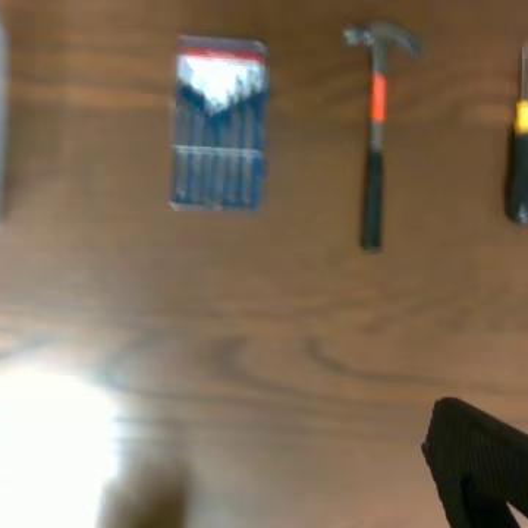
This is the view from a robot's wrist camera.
In the end effector frame, what up/down move lines me up with the hammer? Report lengths in centimeters. -> 8.0 up
Determine whether the screwdriver is within 20 cm of the end-effector fingertips. True or false? -> False
Does the hammer lie left or right of the jaws? -> right
Measured only along the gripper's pointing direction, how far away from the fingertips is the hammer? Report lengths in centimeters. Digits only. -> 35.9
